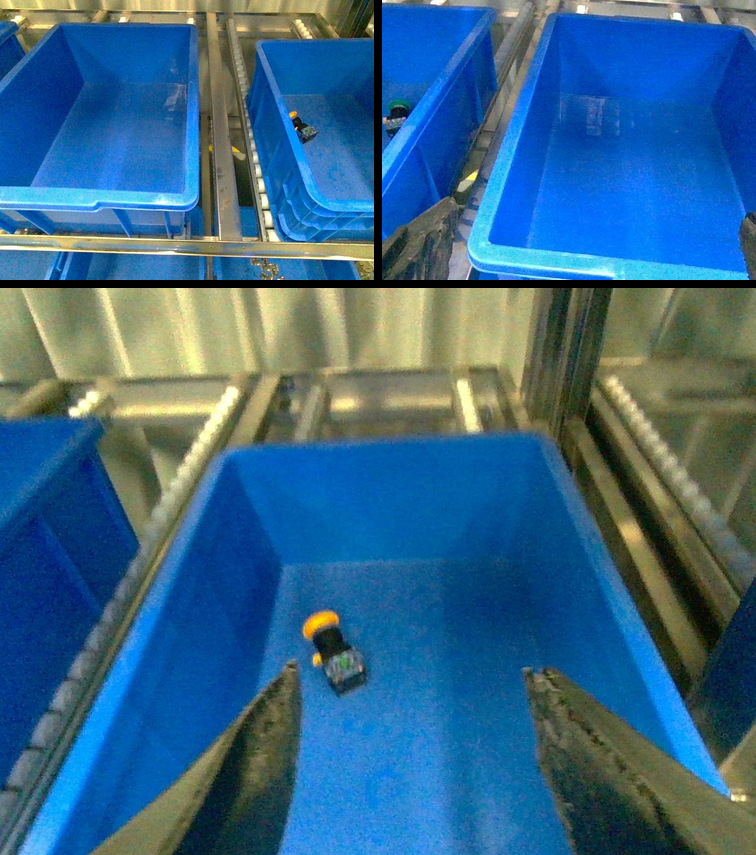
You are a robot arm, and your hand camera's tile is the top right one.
Which horizontal and vertical shift centers the end effector on the empty single-rimmed crate at x=618, y=271? Reply in plain English. The in-plane displacement between the gripper axis and the empty single-rimmed crate at x=618, y=271 amounts to 29 mm right and 143 mm down.
Along the gripper's axis, how far is the empty single-rimmed crate at x=618, y=271 ahead of the jaws? Reply in plain English. Only counting the approach direction, the empty single-rimmed crate at x=618, y=271 is forward of the fingertip plane by 93 mm.
